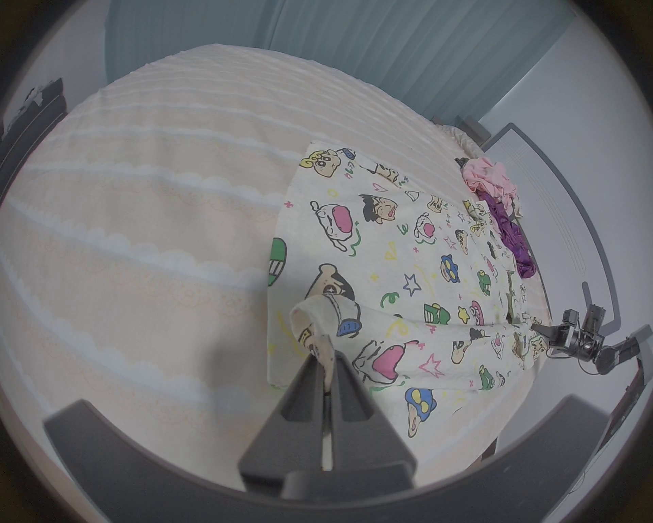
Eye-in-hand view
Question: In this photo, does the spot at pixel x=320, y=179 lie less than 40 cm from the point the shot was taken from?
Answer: Yes.

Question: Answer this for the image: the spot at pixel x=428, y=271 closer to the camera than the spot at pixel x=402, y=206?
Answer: Yes.

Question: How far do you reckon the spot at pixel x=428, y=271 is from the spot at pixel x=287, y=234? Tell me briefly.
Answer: 15.9 cm or so.

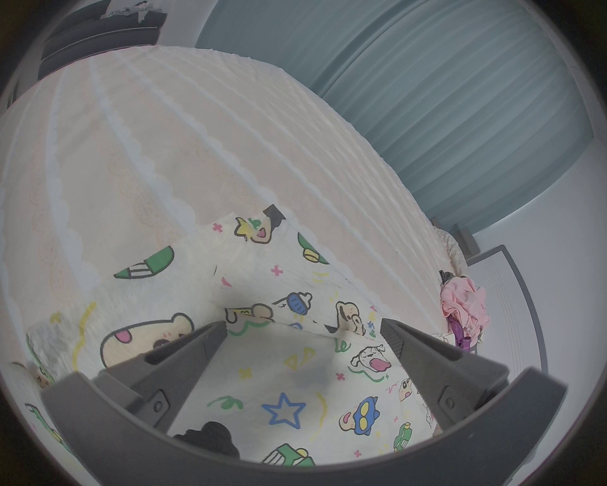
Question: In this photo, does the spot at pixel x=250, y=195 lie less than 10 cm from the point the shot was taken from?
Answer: No.

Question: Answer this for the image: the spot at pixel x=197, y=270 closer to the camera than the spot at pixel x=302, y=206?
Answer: Yes.

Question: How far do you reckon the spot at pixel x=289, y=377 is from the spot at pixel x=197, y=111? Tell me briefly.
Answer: 29.4 cm or so.

